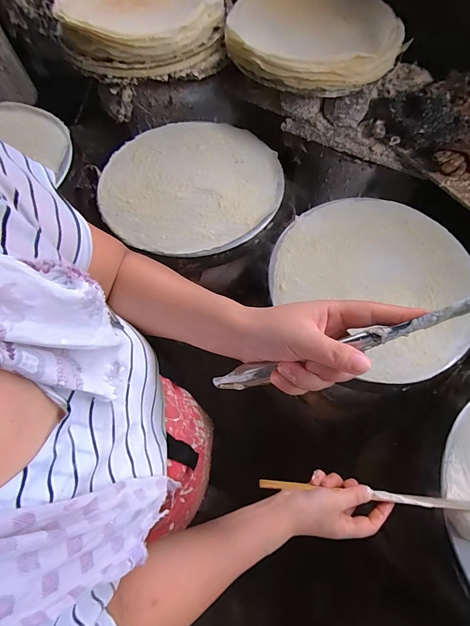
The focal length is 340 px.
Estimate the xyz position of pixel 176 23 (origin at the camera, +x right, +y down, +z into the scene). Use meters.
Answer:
(-0.114, -0.596, 0.720)

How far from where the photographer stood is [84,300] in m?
0.235

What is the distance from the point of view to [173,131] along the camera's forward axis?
2.572 feet

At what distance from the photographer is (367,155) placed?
74.0 centimetres

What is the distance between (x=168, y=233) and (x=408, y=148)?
21.35 inches

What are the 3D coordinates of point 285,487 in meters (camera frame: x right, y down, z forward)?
(0.068, 0.227, 0.426)

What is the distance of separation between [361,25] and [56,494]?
94.6 centimetres

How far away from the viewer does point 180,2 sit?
29.58 inches

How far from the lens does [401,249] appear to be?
594 millimetres

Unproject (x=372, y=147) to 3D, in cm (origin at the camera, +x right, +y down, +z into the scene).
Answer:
(31.6, -37.1, 73.2)

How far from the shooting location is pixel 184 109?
85.4 cm

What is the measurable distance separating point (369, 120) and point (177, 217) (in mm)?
494

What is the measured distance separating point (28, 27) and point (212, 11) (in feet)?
3.721

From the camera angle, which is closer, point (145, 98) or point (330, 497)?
point (330, 497)

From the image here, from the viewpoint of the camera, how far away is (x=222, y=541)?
1.159 feet

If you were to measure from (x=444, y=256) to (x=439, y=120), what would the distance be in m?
0.314

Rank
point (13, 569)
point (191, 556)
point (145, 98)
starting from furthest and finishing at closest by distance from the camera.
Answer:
point (145, 98), point (191, 556), point (13, 569)

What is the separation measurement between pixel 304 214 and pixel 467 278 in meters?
0.319

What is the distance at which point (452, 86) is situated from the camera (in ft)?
2.461

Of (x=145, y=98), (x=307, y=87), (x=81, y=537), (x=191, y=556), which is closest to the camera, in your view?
(x=81, y=537)

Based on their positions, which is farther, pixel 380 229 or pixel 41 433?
pixel 380 229

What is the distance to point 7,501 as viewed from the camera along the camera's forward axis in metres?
0.199

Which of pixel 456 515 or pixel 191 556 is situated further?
pixel 456 515
